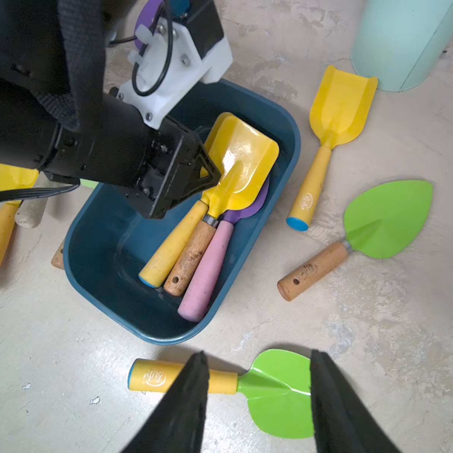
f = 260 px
How far in front of the end effector tip, along its axis, is the mint cup at pixel column 406, row 42? Tell me briefly. Answer: 28.7cm.
To aim straight at the yellow scoop at pixel column 339, row 106, how far up or down in the tool frame should the gripper travel? Answer in a sentence. Answer: You need 6.8cm up.
In this image, how far are the gripper's fingertips from the wooden-handled green shovel at pixel column 385, row 219? Tell me briefly. Answer: Approximately 25.3cm.
How far is the purple shovel at pixel column 209, row 267 displaced sideways from the gripper fingers? Tell me briefly. Answer: Best guess: 5.1cm left.
How far across, left or right, is the yellow scoop at pixel column 339, row 106 from the jaws? Answer in a sentence. Answer: I'd say 10.5cm right.
What left/right and up/down correction puts the mint cup at pixel column 406, row 42 dead ahead of the jaws? Answer in a sentence. Answer: Translate 16.8cm right and 13.1cm up.
